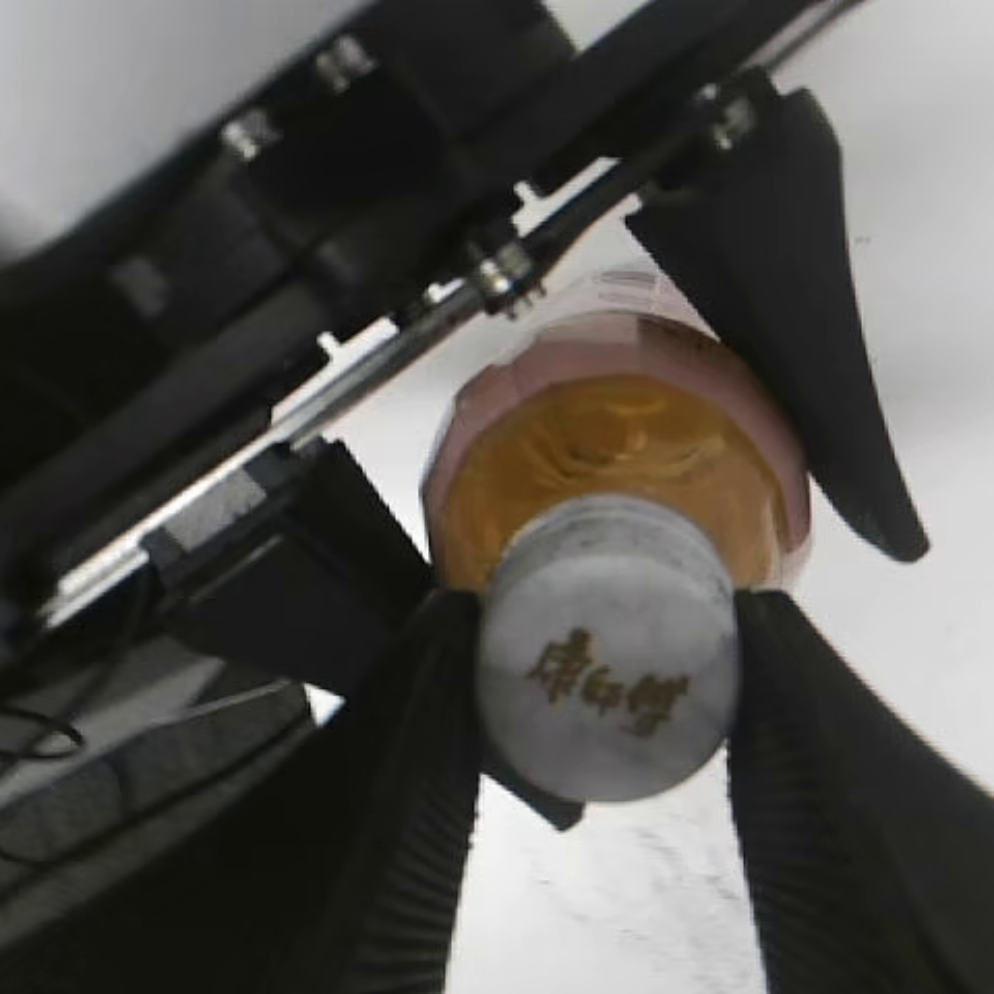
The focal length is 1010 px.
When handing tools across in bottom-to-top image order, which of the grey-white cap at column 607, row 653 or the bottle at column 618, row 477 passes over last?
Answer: The bottle.
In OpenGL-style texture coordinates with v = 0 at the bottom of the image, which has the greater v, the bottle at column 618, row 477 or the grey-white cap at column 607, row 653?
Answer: The bottle.
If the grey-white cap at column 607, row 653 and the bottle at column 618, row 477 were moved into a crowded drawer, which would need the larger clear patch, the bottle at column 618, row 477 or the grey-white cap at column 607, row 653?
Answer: The bottle.
